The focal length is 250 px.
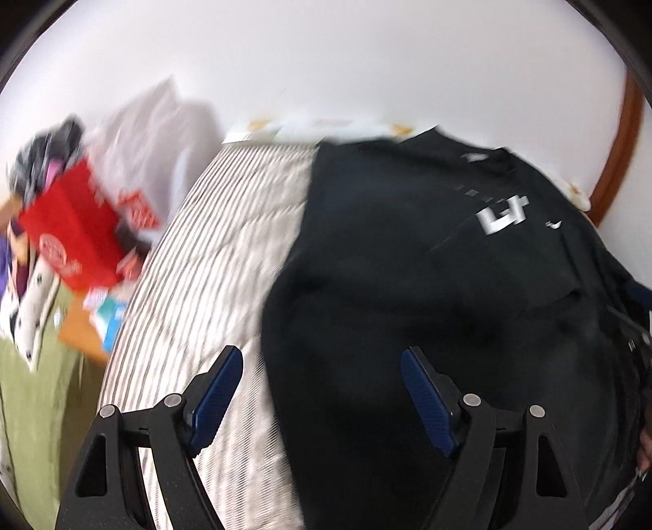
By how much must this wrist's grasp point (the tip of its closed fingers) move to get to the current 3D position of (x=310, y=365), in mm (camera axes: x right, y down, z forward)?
(-6, 17, 18)

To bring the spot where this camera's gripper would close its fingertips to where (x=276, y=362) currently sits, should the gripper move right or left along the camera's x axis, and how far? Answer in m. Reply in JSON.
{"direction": "left", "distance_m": 0.027}

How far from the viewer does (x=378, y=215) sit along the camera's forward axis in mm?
204

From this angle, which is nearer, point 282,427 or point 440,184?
point 282,427

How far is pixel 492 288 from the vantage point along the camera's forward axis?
7.06 inches

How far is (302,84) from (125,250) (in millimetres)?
453

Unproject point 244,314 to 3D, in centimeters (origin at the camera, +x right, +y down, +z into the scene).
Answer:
(-5.8, 2.5, 18.3)

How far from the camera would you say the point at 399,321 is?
161mm

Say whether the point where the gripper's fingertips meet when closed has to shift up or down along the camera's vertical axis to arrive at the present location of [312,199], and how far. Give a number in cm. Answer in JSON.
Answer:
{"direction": "up", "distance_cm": 11.1}

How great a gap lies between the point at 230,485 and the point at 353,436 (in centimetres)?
8.5

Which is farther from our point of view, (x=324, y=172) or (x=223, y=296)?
(x=324, y=172)

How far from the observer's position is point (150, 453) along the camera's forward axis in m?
0.112

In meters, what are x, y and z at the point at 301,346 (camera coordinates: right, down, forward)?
(-0.012, 0.041, 0.152)

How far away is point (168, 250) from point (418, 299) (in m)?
0.240

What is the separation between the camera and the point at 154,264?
0.697 ft

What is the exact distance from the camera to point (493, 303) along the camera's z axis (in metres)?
0.172

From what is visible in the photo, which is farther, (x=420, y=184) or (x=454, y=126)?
(x=454, y=126)

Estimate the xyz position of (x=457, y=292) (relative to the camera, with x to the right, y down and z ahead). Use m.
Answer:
(0.106, 0.009, 0.174)

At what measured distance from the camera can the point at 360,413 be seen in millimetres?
136

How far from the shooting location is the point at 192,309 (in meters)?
0.184

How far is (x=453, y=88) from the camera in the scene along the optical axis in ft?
0.895

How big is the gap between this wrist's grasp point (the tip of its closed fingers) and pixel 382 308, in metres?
0.055

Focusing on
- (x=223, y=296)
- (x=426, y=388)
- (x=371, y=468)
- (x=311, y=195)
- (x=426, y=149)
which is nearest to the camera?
(x=426, y=388)

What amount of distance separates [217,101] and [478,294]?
47.3 cm

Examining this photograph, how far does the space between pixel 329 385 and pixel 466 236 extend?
7.29 inches

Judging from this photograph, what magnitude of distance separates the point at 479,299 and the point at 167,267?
0.283 metres

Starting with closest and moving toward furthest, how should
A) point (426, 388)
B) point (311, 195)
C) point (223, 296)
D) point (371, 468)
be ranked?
point (426, 388), point (371, 468), point (223, 296), point (311, 195)
